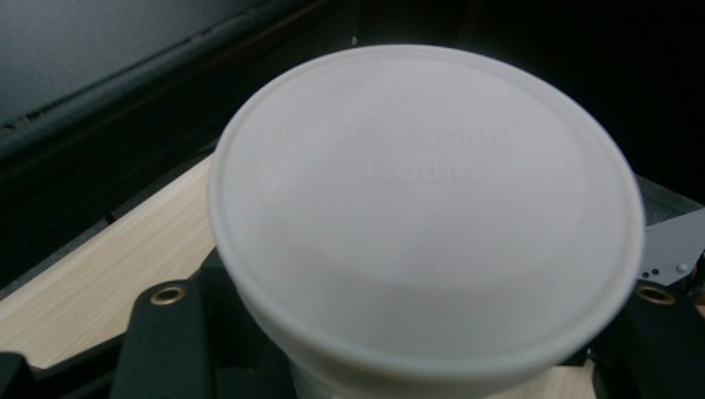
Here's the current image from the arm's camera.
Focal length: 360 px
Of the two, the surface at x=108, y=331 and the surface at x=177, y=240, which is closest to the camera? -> The surface at x=108, y=331.
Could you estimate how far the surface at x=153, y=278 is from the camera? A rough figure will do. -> 39 cm.
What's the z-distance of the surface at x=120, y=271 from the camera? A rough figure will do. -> 39 cm.
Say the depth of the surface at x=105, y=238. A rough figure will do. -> 41 cm.
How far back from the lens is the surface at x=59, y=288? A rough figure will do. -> 37 cm.
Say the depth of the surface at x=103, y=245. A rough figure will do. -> 41 cm.
